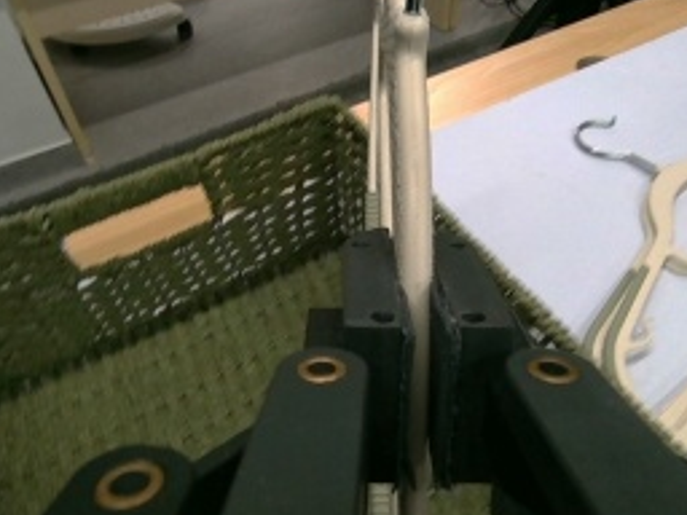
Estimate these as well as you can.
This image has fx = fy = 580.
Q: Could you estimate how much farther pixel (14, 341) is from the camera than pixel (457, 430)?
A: Pixel (14, 341) is 25.7 cm farther back.
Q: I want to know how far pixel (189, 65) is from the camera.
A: Roughly 174.2 cm from the viewpoint.
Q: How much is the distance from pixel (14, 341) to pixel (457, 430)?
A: That's roughly 32.8 cm.
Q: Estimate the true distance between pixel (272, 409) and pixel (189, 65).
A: Roughly 184.0 cm.
